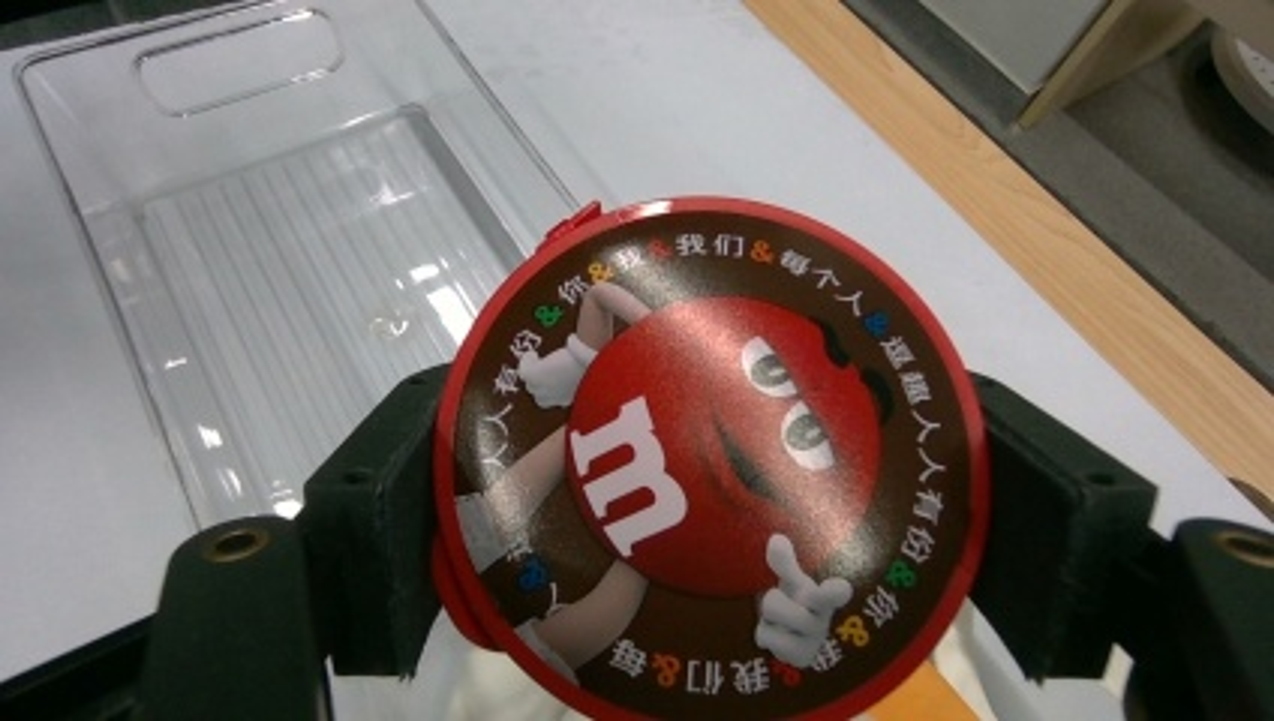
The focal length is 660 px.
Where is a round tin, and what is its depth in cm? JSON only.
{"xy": [710, 452], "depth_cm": 8.0}
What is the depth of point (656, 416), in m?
0.082
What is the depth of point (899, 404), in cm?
8.2
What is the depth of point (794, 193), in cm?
36.7
